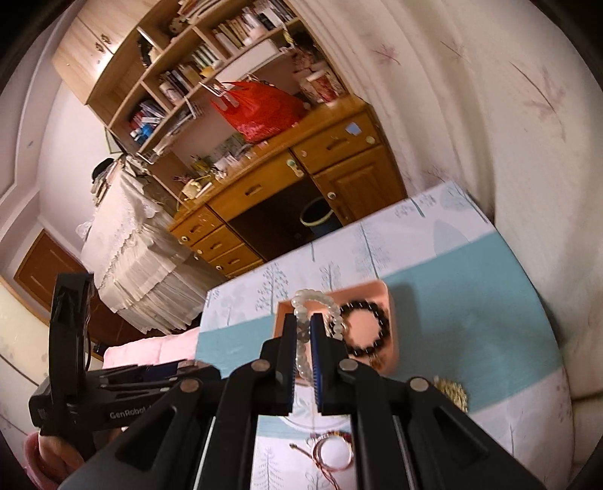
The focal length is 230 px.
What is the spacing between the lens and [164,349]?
0.818 meters

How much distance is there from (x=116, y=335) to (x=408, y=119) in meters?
3.685

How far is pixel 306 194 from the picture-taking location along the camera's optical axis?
143.8cm

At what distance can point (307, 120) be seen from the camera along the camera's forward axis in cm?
88.6

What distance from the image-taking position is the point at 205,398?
62 millimetres

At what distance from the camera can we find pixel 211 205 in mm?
1038

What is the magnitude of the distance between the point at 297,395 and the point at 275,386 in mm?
280

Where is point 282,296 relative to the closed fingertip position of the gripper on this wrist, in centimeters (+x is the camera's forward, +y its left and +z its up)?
(31.3, 3.8, -3.4)

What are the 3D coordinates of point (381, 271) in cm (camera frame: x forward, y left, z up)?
(35.1, -12.6, -2.0)

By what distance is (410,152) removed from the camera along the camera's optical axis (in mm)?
513

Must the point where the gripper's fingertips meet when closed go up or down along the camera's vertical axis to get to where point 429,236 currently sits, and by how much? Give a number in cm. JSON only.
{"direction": "up", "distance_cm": 7.4}

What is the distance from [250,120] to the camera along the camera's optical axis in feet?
2.820

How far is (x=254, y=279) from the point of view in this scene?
20.69 inches

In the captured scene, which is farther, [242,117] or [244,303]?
[242,117]

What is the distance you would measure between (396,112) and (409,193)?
46.3 centimetres

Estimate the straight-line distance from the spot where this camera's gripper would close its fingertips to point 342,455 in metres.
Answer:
0.234

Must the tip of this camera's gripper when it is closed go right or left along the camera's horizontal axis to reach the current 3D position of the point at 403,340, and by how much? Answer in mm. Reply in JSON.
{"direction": "right", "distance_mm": 132}

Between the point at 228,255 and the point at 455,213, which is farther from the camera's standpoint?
the point at 228,255

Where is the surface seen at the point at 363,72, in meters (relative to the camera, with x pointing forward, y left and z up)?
(0.453, -0.167, 0.506)

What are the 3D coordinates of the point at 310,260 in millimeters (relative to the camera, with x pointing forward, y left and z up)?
(459, -17, -2)

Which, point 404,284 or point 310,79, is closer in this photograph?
point 404,284

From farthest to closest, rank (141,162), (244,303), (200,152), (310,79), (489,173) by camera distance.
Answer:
1. (200,152)
2. (141,162)
3. (310,79)
4. (244,303)
5. (489,173)

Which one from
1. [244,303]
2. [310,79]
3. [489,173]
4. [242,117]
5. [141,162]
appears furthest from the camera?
[141,162]

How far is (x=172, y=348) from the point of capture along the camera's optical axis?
2.591 ft

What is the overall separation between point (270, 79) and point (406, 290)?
4.163 feet

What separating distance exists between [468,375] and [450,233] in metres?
0.218

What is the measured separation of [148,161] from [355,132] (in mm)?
1121
